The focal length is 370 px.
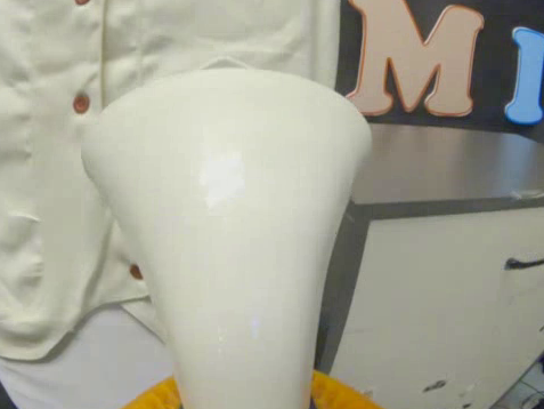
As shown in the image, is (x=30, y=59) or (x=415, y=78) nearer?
(x=30, y=59)

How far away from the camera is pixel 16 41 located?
223mm

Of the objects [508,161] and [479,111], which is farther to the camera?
[479,111]

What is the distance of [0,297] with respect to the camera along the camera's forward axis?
0.897 ft

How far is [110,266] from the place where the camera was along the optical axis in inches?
11.14

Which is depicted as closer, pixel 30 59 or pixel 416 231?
pixel 30 59

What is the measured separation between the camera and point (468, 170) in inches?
15.12

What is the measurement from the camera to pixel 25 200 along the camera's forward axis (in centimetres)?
26.2

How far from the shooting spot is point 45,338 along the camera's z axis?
0.937ft

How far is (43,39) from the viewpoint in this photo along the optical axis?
0.750ft

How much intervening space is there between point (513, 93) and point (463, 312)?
0.720 metres

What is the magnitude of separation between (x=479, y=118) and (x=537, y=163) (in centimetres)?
38.8

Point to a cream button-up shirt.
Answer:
(34, 104)

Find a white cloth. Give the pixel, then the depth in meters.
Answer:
[87, 378], 0.306 meters

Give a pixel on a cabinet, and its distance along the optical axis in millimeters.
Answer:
(485, 298), 385 millimeters

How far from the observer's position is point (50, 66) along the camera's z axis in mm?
238

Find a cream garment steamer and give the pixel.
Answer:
(234, 253)

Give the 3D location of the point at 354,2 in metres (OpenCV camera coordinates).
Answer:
(0.161, -0.443, 0.606)

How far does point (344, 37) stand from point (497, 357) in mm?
711

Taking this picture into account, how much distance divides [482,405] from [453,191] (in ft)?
2.186

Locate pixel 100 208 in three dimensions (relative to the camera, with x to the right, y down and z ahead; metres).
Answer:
(-0.132, 0.002, 0.269)
